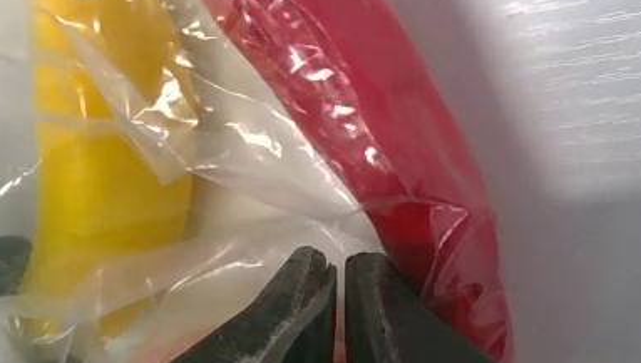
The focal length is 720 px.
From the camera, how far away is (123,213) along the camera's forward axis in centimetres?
17.5

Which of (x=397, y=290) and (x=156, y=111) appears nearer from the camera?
(x=397, y=290)

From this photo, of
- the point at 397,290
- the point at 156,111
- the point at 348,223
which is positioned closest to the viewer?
the point at 397,290

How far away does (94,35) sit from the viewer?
16.4 cm

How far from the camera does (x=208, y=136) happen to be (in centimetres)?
16.0

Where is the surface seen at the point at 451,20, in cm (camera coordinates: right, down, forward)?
(2.4, -2.9, 12.9)

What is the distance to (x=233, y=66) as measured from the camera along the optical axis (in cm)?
14.9

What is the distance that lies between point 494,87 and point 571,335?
0.167ft

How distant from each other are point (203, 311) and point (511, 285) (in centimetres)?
7.3

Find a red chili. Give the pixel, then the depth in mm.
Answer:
(318, 59), 120 mm

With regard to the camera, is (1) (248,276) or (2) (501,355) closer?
(2) (501,355)

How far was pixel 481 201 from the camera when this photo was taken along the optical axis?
4.84 inches

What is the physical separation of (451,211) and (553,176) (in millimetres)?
23

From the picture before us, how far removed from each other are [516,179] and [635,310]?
0.104 feet

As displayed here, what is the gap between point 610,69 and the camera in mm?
115

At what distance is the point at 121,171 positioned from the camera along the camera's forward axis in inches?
6.75

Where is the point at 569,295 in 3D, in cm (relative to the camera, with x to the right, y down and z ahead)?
(4.8, 2.2, 13.5)

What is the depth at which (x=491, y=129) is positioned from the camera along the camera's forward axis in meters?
0.133
